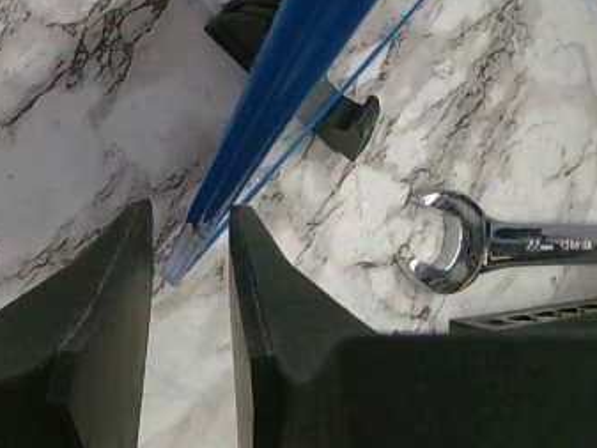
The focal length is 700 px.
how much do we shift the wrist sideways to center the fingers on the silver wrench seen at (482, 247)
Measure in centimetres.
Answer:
right 11.6 centimetres
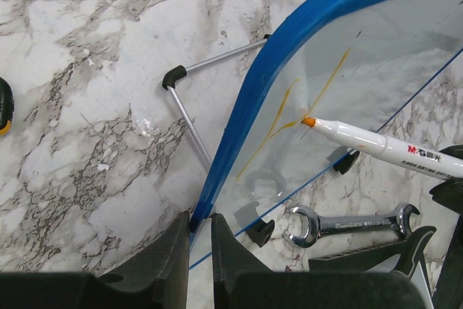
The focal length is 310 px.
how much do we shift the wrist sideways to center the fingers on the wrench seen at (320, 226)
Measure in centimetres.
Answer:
right 11.6 centimetres
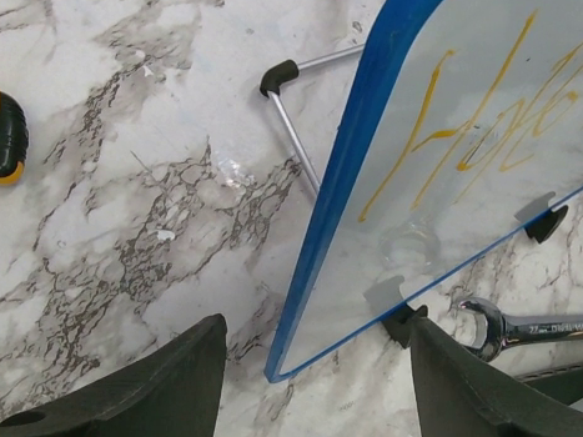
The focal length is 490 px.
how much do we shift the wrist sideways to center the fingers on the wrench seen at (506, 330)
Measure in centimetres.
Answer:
right 11.6 centimetres
